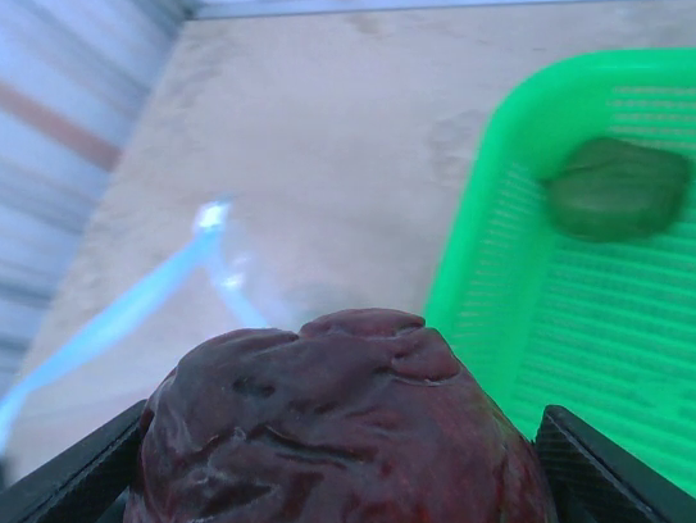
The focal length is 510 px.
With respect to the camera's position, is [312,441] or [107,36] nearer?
[312,441]

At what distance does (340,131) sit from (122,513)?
48.0 cm

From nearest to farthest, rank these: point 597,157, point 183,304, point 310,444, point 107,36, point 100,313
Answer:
point 310,444
point 597,157
point 183,304
point 100,313
point 107,36

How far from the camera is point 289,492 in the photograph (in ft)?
0.230

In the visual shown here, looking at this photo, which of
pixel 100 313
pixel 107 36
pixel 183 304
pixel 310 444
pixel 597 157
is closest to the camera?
pixel 310 444

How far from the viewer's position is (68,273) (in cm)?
66.9

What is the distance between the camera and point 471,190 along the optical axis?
1.075ft

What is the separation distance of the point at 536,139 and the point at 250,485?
33.3cm

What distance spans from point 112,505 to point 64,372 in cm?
61.7

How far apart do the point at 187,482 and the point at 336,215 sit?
428 mm

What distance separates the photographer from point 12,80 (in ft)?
2.042

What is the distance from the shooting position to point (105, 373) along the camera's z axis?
573 millimetres

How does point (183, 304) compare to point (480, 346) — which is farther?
point (183, 304)

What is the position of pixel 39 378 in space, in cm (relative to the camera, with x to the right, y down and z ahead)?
(-38.7, 14.7, 62.6)

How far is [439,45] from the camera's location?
1.653 ft

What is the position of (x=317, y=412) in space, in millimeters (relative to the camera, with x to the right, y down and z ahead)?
(-5, 23, 79)

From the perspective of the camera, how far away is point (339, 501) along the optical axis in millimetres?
69

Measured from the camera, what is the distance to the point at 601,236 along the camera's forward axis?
34.9 cm

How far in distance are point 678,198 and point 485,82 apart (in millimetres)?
210

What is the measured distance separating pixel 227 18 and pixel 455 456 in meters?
0.745

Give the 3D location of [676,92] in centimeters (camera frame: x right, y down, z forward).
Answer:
(20.0, -10.3, 30.5)

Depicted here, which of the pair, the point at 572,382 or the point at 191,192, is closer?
the point at 572,382

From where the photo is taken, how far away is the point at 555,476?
0.085 meters
